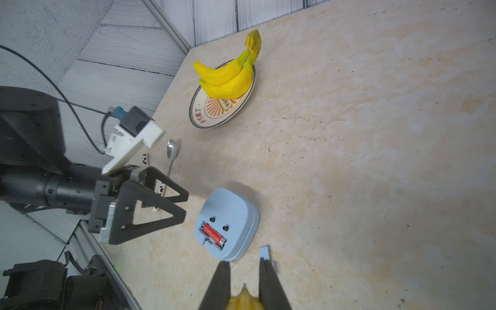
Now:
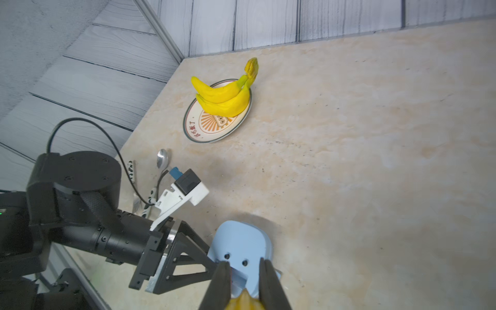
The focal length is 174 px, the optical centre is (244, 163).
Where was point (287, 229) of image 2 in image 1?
[296, 209]
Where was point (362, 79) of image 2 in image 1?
[382, 34]
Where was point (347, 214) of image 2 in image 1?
[365, 188]
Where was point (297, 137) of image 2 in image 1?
[305, 110]
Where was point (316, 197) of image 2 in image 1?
[327, 172]
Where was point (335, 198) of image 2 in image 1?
[350, 172]
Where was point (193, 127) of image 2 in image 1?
[199, 114]
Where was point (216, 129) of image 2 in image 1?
[221, 113]
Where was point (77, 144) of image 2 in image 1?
[98, 141]
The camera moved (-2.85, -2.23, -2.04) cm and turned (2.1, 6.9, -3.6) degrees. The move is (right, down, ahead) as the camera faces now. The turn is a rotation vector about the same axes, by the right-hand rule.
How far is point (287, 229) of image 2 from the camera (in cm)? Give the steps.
In image 1: (296, 209)
Lens distortion: small, but non-square pixels can throw off triangulation
Depth ≈ 27.3 cm
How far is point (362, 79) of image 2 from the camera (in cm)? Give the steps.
In image 1: (382, 34)
Lens distortion: small, but non-square pixels can throw off triangulation
Depth ≈ 34.3 cm
